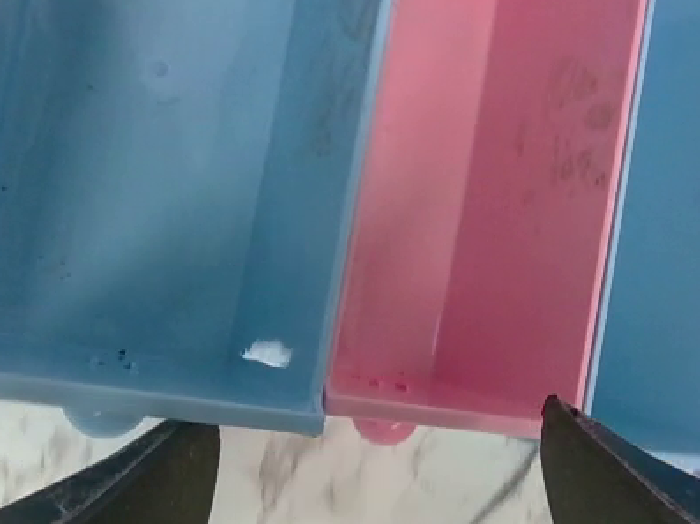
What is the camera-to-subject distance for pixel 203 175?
0.200m

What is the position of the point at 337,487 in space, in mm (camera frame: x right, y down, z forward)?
(-4, 73, 219)

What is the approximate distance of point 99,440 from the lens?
0.190 metres

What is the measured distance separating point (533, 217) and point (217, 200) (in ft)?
0.303

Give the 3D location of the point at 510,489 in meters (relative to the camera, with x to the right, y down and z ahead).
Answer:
(0.061, 0.086, 0.252)

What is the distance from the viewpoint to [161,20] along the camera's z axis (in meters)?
0.199

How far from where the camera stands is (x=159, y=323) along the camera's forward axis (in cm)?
19.2

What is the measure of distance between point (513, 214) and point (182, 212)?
0.323 feet

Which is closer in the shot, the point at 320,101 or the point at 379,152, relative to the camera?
the point at 320,101

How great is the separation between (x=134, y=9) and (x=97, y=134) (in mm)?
37

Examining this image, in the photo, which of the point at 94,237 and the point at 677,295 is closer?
the point at 94,237

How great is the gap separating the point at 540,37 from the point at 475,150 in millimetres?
41

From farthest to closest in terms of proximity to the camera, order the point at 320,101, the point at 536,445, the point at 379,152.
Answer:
the point at 536,445 > the point at 379,152 > the point at 320,101

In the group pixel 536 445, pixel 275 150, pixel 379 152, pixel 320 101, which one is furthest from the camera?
pixel 536 445

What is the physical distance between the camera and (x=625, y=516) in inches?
3.61

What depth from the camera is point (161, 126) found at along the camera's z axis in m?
0.197

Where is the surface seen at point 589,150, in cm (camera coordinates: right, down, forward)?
(6.7, -3.1, 19.1)

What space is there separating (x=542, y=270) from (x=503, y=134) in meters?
0.053

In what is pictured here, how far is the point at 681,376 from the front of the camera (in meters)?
0.221

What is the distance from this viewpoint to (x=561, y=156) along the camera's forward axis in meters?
0.200

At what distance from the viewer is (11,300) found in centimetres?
17.7

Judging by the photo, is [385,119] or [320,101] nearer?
[320,101]

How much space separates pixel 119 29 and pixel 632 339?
0.631 ft
